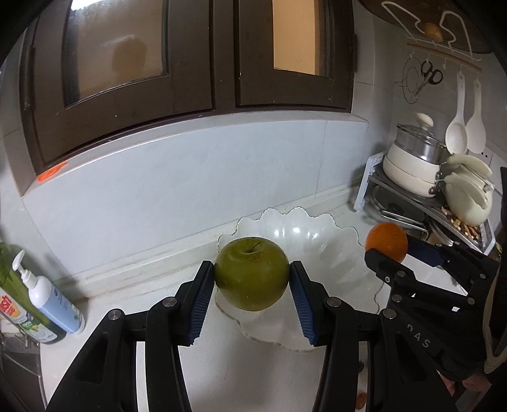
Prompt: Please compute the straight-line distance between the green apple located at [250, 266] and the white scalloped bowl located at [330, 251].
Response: 309 mm

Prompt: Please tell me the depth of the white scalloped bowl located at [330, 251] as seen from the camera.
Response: 362 mm

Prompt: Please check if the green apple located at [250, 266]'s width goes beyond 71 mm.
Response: no

